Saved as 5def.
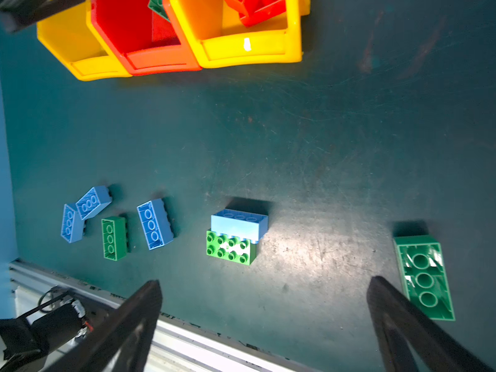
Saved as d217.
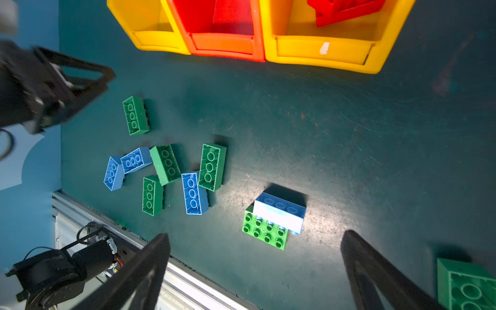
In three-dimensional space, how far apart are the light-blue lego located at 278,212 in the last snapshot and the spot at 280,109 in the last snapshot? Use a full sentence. A straight line from the light-blue lego located at 278,212 in the last snapshot to the spot at 280,109 in the last snapshot would be 12.6cm long.
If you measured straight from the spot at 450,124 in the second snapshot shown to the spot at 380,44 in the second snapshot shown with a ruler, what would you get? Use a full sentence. The spot at 380,44 in the second snapshot shown lies at a distance from the spot at 450,124 in the second snapshot shown of about 10.8cm.
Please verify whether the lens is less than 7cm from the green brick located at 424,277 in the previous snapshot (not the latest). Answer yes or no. No.
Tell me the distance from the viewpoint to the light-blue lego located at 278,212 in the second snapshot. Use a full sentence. The depth of the light-blue lego located at 278,212 in the second snapshot is 21.5cm.
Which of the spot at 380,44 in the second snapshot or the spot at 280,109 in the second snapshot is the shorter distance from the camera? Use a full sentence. Checking the spot at 380,44 in the second snapshot against the spot at 280,109 in the second snapshot, the one with less depth is the spot at 380,44 in the second snapshot.
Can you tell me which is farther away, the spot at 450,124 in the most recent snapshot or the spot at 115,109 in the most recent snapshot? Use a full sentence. Measured from the camera, the farther of the spot at 450,124 in the most recent snapshot and the spot at 115,109 in the most recent snapshot is the spot at 115,109 in the most recent snapshot.
